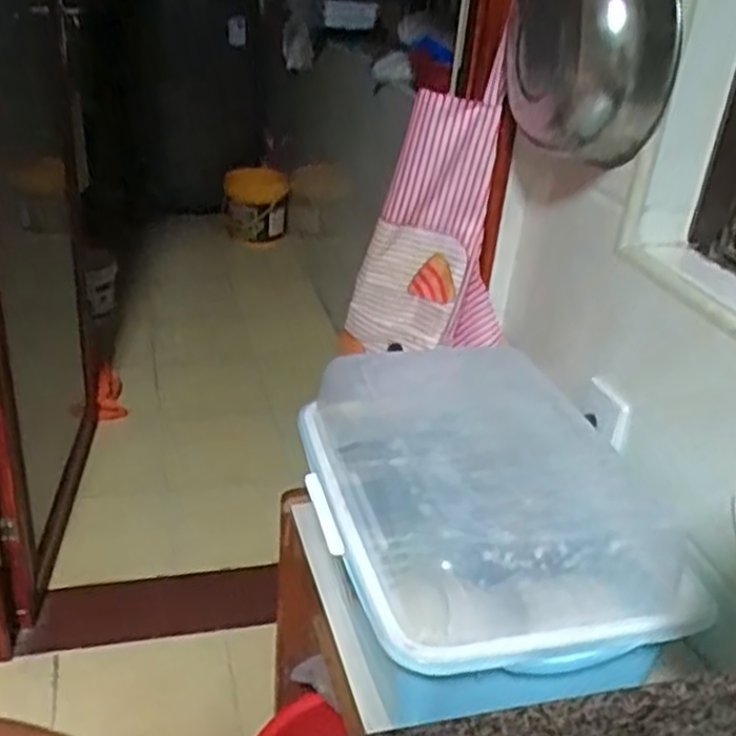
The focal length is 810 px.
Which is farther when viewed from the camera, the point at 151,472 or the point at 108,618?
the point at 151,472

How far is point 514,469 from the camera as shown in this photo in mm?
758

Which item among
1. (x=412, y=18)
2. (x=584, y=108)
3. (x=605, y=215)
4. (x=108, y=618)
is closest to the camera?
(x=584, y=108)

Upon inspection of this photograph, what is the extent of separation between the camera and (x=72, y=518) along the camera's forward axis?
1793 mm

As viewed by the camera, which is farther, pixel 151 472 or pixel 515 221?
pixel 151 472

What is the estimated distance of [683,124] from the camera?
3.034 feet

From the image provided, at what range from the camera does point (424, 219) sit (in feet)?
3.73

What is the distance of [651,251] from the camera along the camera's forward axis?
97.9cm

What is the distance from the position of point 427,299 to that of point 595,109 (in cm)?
34.5

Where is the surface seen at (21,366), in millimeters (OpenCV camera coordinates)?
(-626, -3, 1430)

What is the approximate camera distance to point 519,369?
3.138 feet

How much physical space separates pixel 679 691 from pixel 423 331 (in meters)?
0.73

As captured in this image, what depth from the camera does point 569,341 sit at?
1.16 meters

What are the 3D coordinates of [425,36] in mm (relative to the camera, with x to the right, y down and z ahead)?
(126, -733, 1790)

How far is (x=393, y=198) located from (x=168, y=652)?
3.080ft

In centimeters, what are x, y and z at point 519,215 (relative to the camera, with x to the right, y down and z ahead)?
(22.9, -23.1, 123.0)

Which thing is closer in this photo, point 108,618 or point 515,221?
point 515,221

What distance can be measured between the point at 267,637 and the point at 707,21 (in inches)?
47.53

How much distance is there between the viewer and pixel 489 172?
1.11 m

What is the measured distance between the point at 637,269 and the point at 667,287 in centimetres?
5.5

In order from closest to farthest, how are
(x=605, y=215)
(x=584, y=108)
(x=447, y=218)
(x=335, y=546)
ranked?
1. (x=335, y=546)
2. (x=584, y=108)
3. (x=605, y=215)
4. (x=447, y=218)

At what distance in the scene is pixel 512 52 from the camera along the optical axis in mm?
1016

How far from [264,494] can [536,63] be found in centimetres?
108.3
